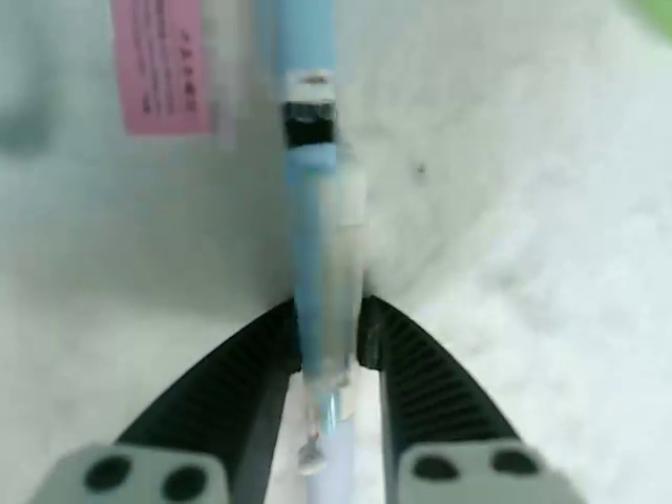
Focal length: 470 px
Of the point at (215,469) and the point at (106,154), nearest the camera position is the point at (215,469).
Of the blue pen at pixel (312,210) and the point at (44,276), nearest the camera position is the blue pen at pixel (312,210).
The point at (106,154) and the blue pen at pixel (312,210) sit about 0.060 m from each other.
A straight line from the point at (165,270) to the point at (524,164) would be 0.109 m long.
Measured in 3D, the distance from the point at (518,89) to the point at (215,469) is 0.114 m.
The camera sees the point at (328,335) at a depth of 0.128 m.
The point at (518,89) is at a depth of 0.126 m.
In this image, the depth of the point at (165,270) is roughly 0.141 m.
